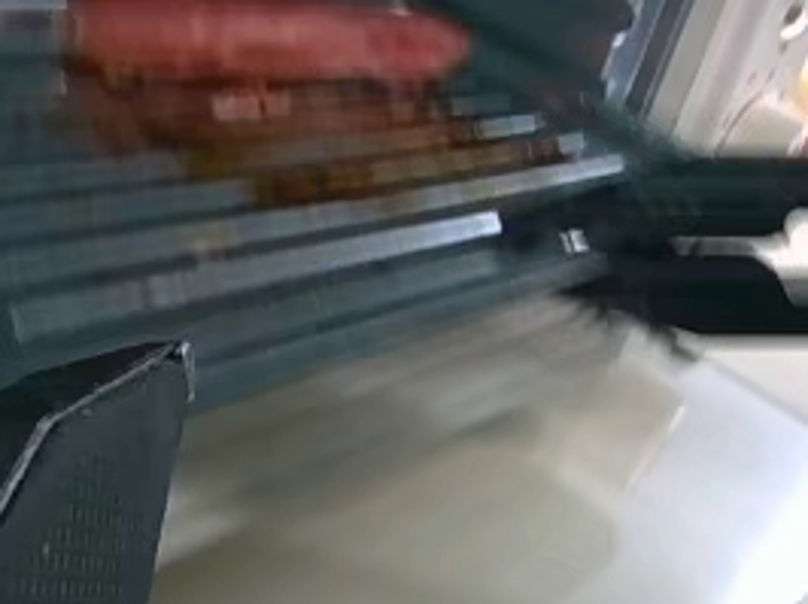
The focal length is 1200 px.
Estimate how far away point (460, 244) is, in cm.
25.1
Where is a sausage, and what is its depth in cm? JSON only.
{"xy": [123, 28], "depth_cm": 27.9}
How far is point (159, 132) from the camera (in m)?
0.273
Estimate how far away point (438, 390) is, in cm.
33.2
